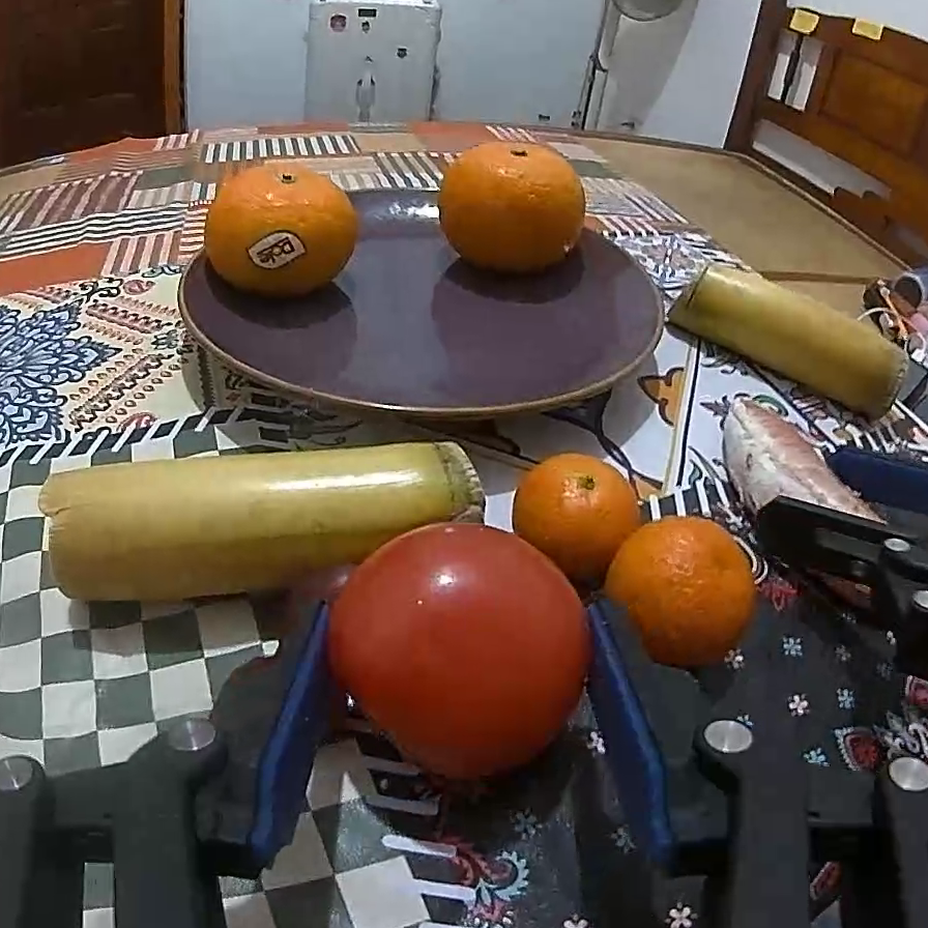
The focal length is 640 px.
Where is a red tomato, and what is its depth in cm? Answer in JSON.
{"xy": [459, 637], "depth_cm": 10.0}
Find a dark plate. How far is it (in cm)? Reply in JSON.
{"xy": [412, 334], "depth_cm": 24.2}
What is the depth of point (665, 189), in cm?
111.1
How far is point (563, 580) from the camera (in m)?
0.113
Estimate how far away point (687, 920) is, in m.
0.099
